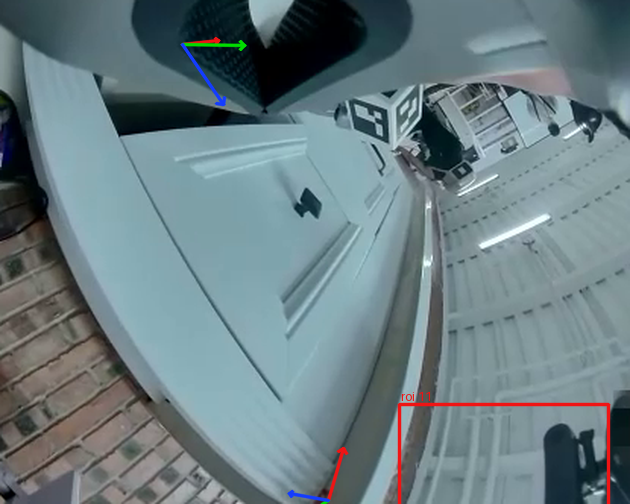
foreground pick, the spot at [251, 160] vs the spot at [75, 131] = The spot at [75, 131].
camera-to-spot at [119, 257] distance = 9.5 cm.
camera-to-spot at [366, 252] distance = 33.4 cm.
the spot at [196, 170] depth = 15.4 cm.
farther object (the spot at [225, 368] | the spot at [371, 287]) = The spot at [371, 287].
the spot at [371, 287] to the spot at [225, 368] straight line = 22.9 cm.
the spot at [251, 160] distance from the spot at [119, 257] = 15.8 cm.
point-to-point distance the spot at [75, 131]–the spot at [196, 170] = 9.1 cm.
